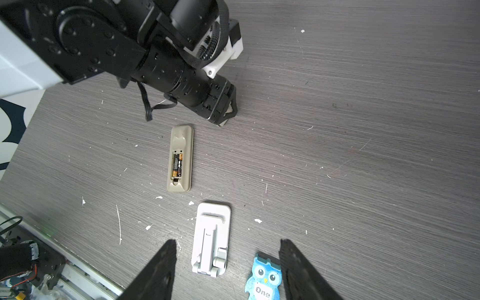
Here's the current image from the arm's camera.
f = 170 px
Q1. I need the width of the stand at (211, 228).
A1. 6.7 cm

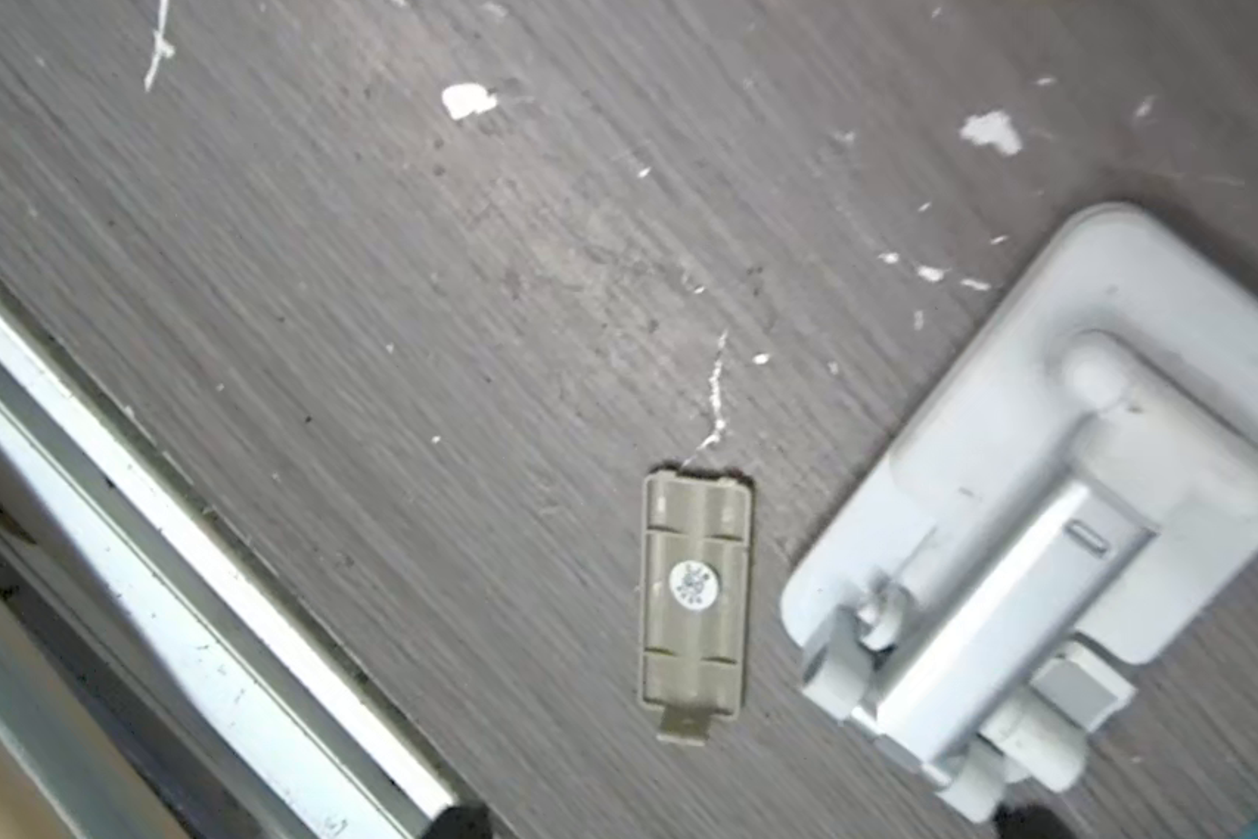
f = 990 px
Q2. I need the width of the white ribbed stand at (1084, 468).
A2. 6.6 cm

